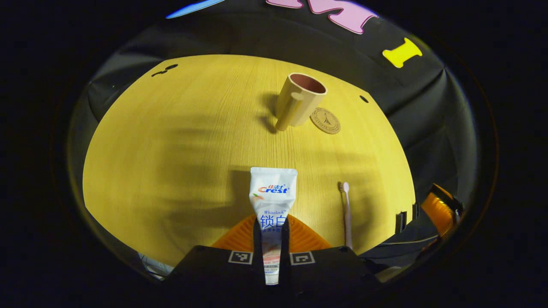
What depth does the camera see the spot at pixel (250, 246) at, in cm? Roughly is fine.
8 cm
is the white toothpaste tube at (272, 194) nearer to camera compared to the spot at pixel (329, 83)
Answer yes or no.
yes
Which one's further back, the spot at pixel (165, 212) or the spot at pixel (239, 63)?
the spot at pixel (239, 63)
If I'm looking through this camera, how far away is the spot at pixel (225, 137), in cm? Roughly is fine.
23 cm
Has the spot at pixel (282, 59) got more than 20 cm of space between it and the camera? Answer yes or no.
yes
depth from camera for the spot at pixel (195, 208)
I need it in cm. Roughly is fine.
17 cm
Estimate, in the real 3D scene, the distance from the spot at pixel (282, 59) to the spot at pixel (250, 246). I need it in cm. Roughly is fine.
65 cm
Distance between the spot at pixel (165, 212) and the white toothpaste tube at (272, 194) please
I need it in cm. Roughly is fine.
18 cm
